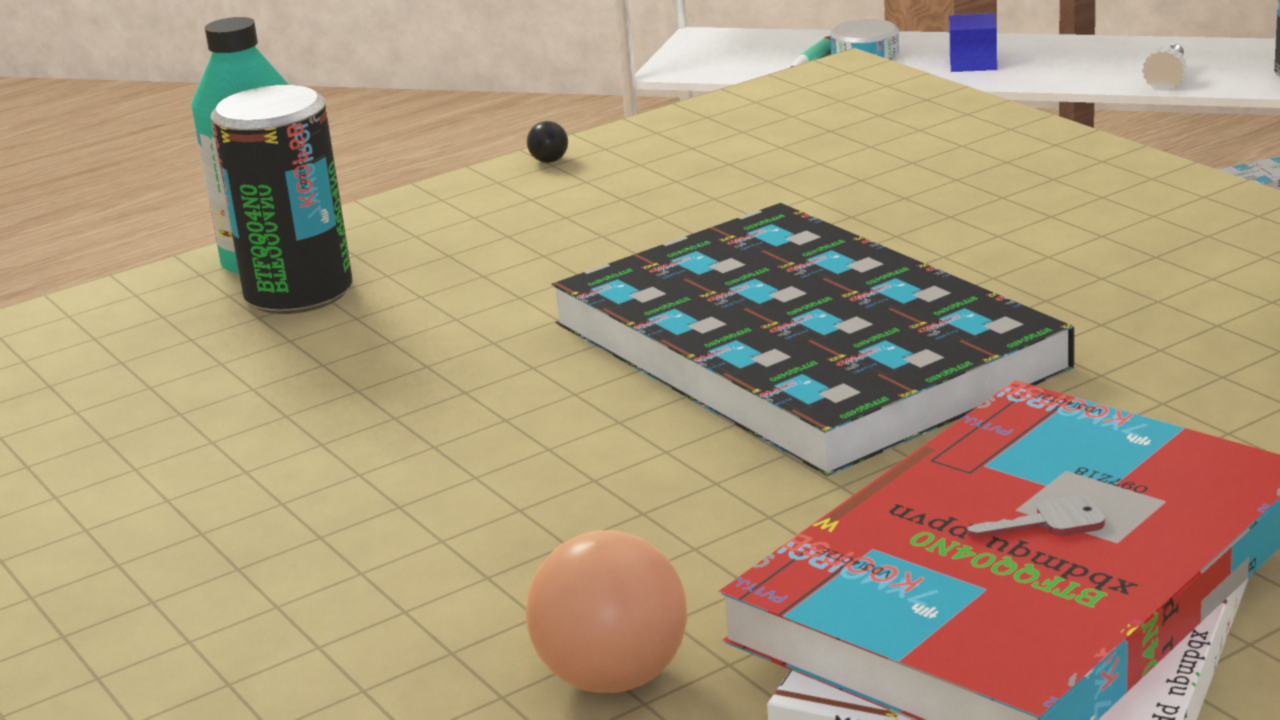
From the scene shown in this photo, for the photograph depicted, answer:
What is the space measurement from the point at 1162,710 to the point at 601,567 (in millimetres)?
224

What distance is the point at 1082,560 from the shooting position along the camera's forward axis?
33.95 inches

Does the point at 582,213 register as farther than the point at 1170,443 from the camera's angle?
Yes

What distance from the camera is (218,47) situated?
1272 mm

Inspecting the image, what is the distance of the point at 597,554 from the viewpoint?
0.859 m

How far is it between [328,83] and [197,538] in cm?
373.8

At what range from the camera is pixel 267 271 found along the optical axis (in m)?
1.246

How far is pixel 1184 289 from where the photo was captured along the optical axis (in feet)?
3.901

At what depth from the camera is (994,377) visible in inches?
42.66

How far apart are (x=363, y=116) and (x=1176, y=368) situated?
3518mm

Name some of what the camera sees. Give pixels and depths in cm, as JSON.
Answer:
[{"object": "book", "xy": [812, 334], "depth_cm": 111.9}, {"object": "can", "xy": [282, 198], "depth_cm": 122.5}]

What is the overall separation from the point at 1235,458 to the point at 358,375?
19.15 inches

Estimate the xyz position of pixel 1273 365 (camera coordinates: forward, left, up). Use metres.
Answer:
(1.099, -0.327, -0.003)

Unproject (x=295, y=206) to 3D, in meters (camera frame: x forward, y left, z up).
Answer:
(1.229, 0.199, 0.089)

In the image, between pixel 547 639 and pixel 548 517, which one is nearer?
pixel 547 639

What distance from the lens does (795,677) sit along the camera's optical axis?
2.783 ft

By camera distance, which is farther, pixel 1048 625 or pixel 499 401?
pixel 499 401

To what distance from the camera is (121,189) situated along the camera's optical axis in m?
4.203
